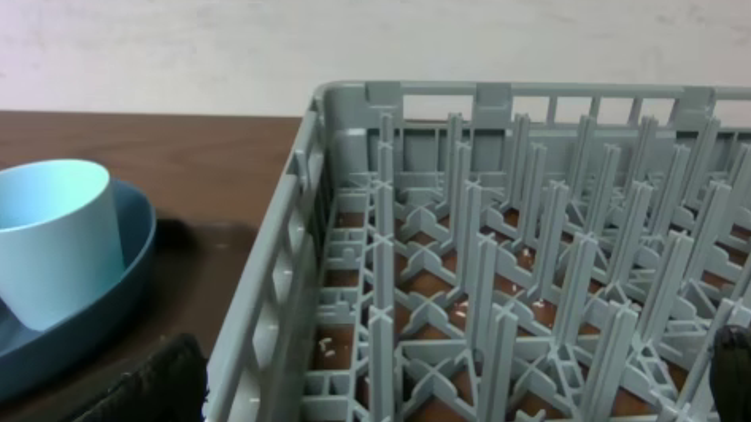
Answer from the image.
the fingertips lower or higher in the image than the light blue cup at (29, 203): lower
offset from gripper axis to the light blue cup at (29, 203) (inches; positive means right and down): -9.9, 2.6
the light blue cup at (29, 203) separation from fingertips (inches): 12.9
